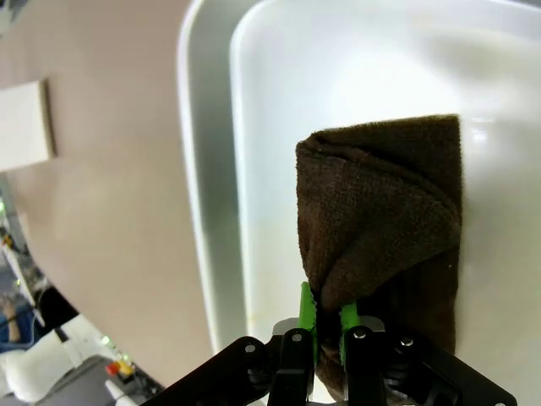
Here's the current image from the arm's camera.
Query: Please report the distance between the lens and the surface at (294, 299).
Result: 190 millimeters
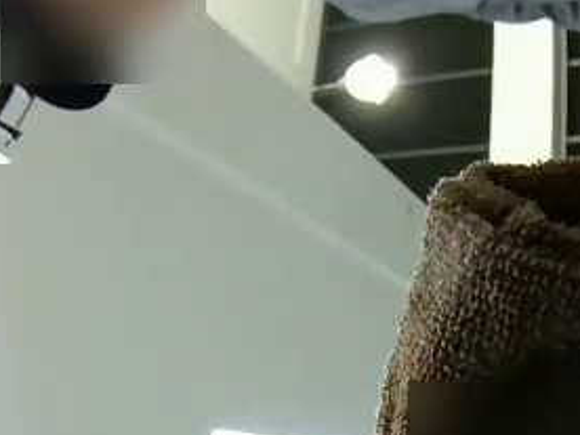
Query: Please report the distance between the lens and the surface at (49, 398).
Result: 1891 millimeters
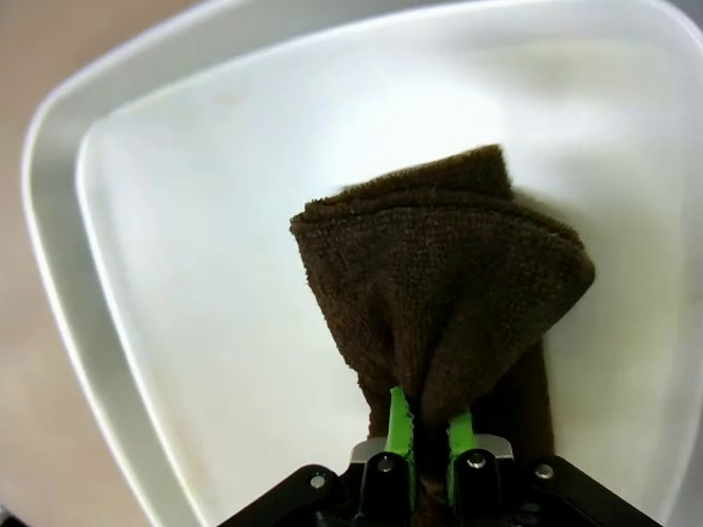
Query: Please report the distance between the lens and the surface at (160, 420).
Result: 221 millimeters
